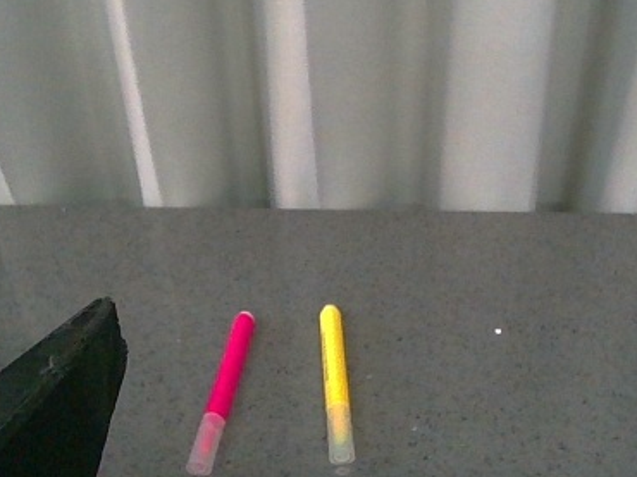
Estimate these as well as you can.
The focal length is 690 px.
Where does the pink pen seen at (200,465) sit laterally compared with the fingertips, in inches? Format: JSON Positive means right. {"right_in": -4}
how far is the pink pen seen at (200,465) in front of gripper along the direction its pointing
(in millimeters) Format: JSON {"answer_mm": 187}
